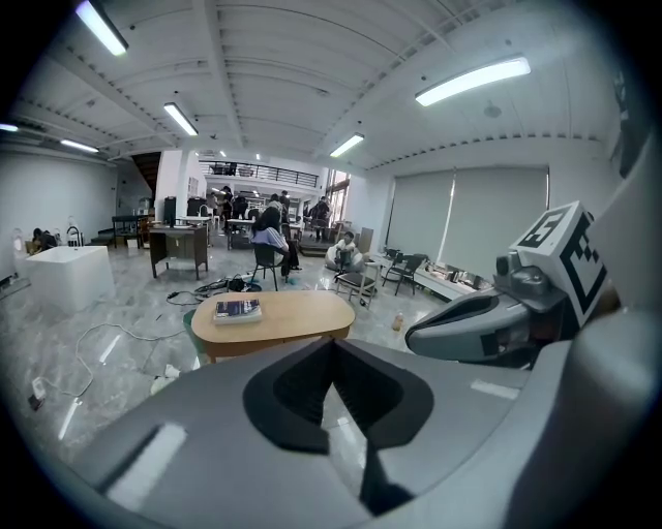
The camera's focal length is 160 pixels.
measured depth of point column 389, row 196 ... 4.0 meters
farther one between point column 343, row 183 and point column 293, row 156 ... point column 343, row 183
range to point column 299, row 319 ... 0.9 meters
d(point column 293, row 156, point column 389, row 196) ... 2.9 meters
